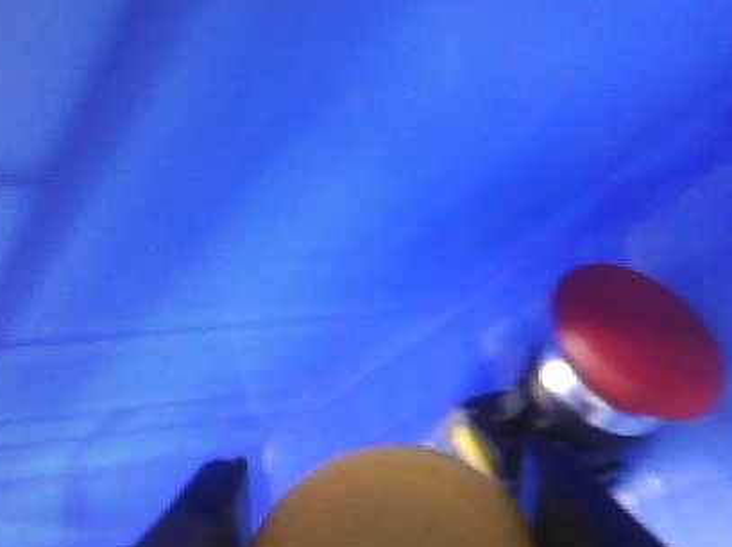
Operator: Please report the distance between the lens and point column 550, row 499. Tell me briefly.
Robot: The distance between the lens and point column 550, row 499 is 3.8 inches.
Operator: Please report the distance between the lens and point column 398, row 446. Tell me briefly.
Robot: The distance between the lens and point column 398, row 446 is 4.5 inches.
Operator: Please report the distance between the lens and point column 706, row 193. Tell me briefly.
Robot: The distance between the lens and point column 706, row 193 is 7.4 inches.
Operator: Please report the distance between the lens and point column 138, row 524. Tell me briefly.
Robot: The distance between the lens and point column 138, row 524 is 12.2 inches.
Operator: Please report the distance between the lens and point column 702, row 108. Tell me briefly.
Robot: The distance between the lens and point column 702, row 108 is 7.0 inches.
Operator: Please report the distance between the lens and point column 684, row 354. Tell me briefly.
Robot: The distance between the lens and point column 684, row 354 is 6.7 inches.
